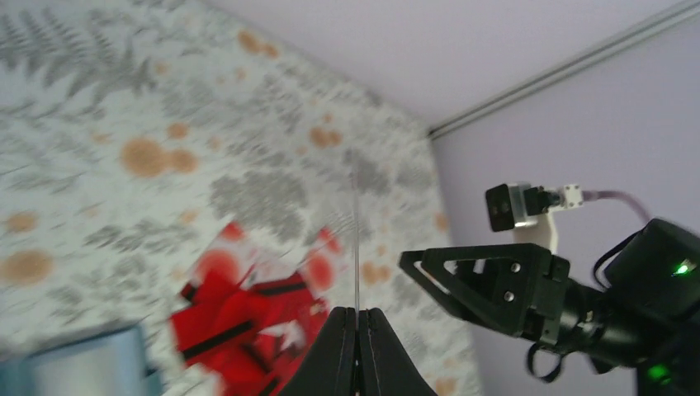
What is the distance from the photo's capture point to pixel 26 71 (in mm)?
328

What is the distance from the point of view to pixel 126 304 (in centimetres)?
32.9

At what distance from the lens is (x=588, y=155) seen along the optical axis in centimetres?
70.5

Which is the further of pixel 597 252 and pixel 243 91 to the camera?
pixel 597 252

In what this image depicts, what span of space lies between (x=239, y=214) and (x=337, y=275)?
174 millimetres

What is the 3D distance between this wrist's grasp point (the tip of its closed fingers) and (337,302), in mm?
437

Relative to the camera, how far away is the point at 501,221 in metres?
0.32

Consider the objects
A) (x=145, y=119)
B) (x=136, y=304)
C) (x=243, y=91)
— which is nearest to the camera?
(x=136, y=304)

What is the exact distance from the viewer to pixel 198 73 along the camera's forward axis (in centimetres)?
46.4

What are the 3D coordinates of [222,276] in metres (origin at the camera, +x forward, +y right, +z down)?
(0.403, -0.146, 0.090)

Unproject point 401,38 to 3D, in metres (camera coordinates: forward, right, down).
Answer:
(0.626, 0.088, -0.279)

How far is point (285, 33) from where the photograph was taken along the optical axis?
586 millimetres

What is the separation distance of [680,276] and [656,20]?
0.64m

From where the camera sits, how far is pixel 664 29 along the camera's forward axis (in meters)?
0.65

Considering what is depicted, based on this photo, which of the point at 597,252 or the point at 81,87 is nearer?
the point at 81,87

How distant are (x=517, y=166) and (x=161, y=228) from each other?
2.367ft

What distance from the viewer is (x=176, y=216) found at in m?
0.39

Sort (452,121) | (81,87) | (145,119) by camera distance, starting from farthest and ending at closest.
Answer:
(452,121) > (145,119) > (81,87)

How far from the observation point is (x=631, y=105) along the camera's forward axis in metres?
0.67

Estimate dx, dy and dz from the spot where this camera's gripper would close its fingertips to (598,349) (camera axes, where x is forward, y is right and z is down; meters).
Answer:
(0.179, 0.190, 0.084)

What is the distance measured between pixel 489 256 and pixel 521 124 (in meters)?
0.66

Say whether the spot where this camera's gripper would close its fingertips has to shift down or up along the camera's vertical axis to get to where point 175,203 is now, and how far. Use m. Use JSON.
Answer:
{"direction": "up", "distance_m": 0.027}

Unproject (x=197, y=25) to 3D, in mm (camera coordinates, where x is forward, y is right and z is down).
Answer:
(485, -211, -234)

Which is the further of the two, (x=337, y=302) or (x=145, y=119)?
(x=337, y=302)

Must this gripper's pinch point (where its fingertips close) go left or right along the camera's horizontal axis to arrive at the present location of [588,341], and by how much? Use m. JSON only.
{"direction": "right", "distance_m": 0.181}

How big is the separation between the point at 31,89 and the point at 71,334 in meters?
0.23

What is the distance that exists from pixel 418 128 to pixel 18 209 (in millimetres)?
755
